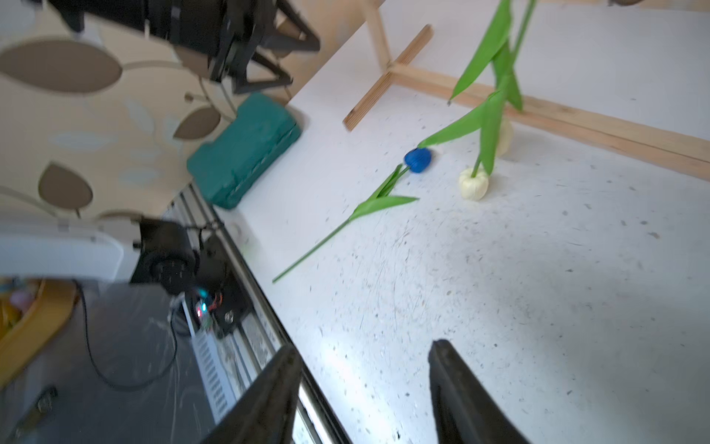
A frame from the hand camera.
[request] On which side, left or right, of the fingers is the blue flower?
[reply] right
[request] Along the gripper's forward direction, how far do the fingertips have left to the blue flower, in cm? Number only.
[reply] 31.4
